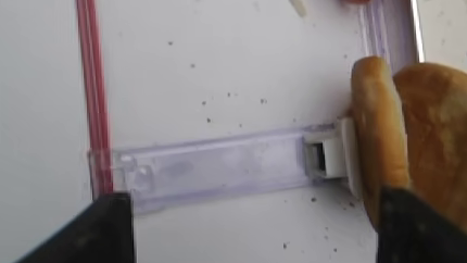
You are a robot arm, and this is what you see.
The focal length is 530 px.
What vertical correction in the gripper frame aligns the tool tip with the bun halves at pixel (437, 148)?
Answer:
It's 4.1 cm down.
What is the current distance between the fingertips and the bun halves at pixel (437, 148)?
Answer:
The gap is 15.8 cm.
